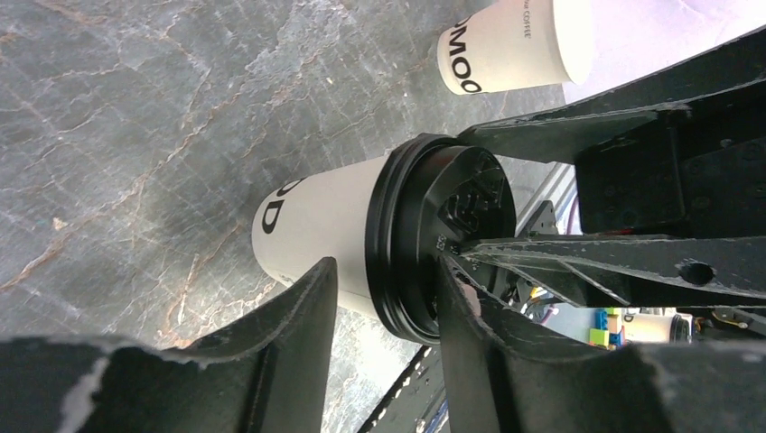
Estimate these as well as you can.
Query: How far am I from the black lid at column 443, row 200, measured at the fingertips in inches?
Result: about 1.3 inches
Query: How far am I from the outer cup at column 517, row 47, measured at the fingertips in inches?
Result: about 9.3 inches
